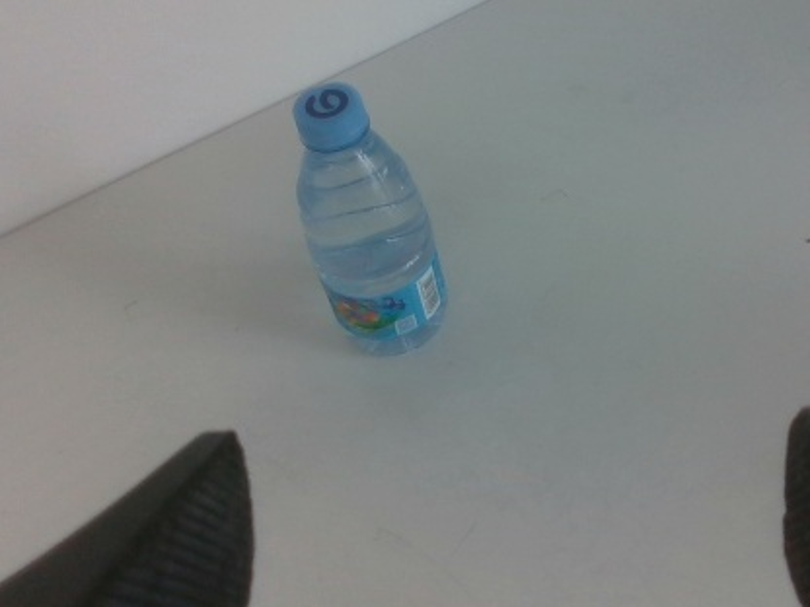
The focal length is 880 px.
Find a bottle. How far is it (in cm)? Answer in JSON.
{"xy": [363, 209], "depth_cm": 42.1}
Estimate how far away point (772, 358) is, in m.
0.470
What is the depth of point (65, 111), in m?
0.564
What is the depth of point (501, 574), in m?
0.408
